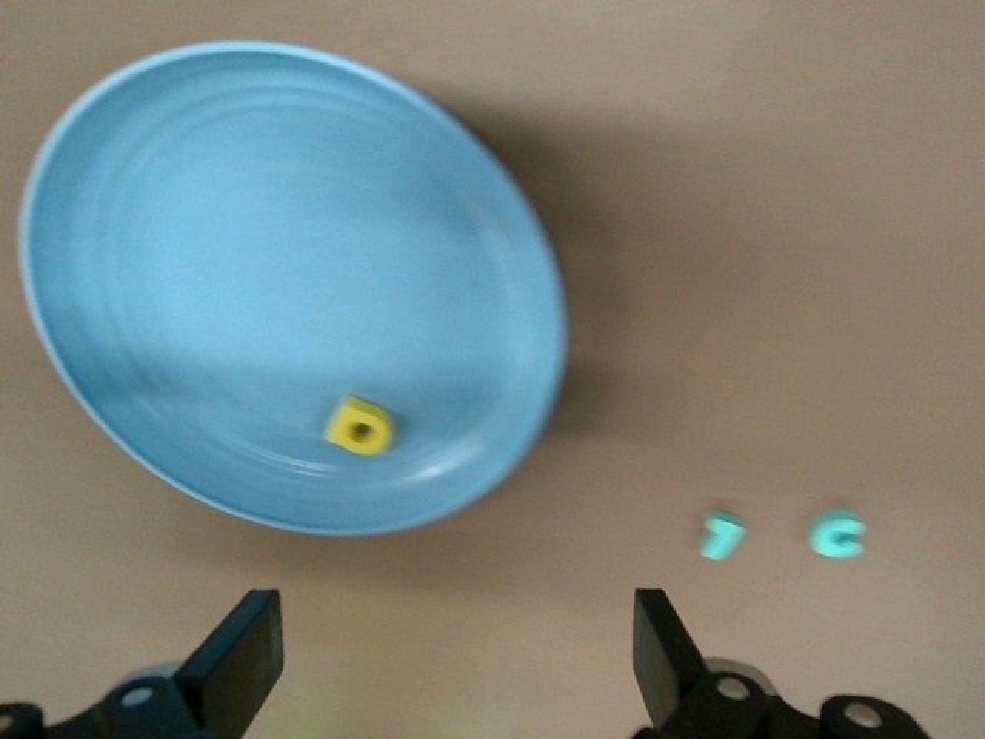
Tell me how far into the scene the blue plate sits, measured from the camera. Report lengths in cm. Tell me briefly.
Roughly 22.6 cm.

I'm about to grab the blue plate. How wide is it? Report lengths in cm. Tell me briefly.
Around 19.4 cm across.

